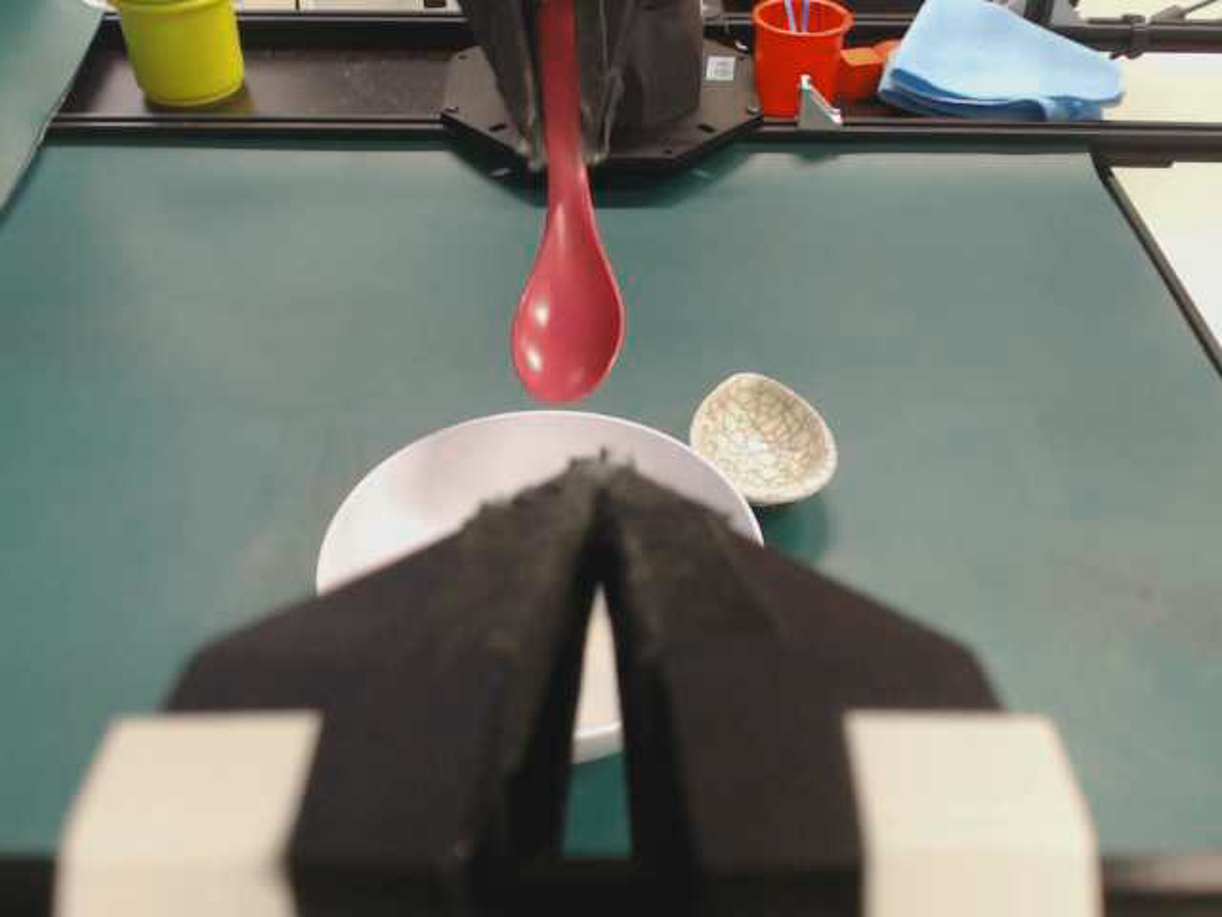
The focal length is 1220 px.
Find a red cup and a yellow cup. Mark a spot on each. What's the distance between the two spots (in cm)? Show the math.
Red cup: pixel (799, 52), depth: about 76.1 cm
Yellow cup: pixel (184, 48), depth: about 75.3 cm
Offset across the image: about 38.3 cm
Depth offset = 76.1 - 75.3 = 0.8 cm
Straight-line distance = sqrt(offset across the image^2 + depth offset^2) = sqrt(38.3^2 + 0.8^2) = 38.3 cm
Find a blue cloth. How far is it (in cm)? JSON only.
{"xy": [1003, 60], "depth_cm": 80.5}
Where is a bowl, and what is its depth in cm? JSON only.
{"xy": [411, 501], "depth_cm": 47.1}
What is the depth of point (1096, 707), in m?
0.423
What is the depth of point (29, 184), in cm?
69.2
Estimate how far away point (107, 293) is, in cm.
61.7
